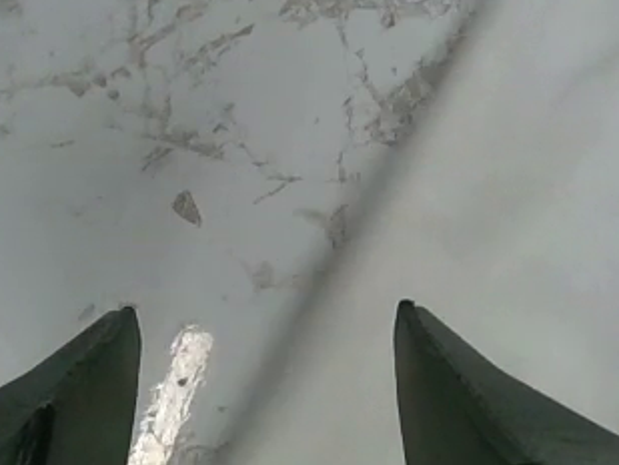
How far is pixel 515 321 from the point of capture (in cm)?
27.5

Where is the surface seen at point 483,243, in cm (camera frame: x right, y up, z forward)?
(5.8, -0.4, 26.8)

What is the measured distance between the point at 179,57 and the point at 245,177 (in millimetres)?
40

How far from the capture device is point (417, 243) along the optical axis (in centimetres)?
25.8

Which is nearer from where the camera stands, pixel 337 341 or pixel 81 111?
pixel 81 111

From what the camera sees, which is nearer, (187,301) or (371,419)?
(187,301)

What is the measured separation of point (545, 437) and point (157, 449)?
162 millimetres

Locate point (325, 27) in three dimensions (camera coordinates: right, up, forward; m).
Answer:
(0.005, 0.063, 0.241)

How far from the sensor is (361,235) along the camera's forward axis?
0.820 feet

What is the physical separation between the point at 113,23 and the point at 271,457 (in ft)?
0.450

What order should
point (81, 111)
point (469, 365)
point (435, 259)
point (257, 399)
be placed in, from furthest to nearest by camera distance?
point (435, 259)
point (257, 399)
point (81, 111)
point (469, 365)

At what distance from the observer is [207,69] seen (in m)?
0.228

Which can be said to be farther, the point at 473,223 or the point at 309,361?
the point at 473,223

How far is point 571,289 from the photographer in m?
0.283

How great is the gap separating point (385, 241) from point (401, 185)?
19 mm

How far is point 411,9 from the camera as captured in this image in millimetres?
253

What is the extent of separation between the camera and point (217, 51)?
22.9 cm

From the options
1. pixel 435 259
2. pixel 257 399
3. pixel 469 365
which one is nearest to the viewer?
pixel 469 365

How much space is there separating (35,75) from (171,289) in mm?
71

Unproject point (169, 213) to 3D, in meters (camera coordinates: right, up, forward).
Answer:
(-0.041, 0.005, 0.225)

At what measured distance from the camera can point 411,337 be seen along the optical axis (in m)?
0.131

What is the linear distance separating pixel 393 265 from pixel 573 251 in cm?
7.2

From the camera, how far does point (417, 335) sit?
126mm
